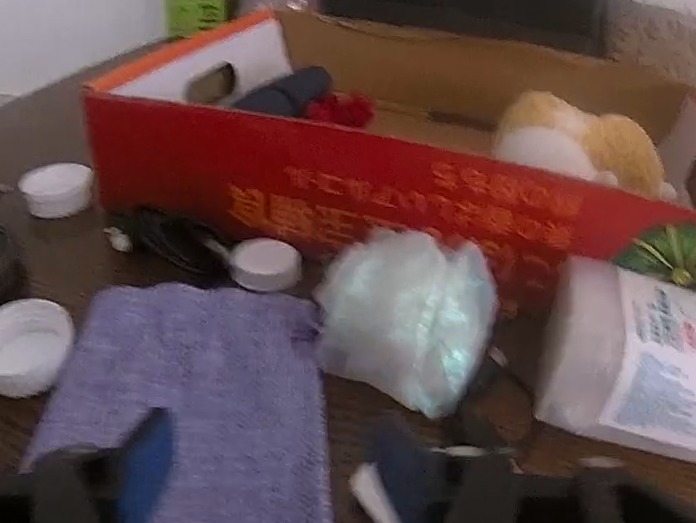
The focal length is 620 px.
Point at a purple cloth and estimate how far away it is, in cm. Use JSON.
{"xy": [208, 392], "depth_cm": 21.5}
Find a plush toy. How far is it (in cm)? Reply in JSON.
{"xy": [581, 142], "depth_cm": 29.8}
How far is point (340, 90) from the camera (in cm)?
47.5
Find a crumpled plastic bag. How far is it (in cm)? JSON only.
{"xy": [407, 325], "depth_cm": 19.0}
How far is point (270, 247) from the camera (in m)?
0.28
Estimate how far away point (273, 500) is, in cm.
17.9
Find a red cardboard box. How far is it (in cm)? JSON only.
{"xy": [440, 200], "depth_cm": 24.0}
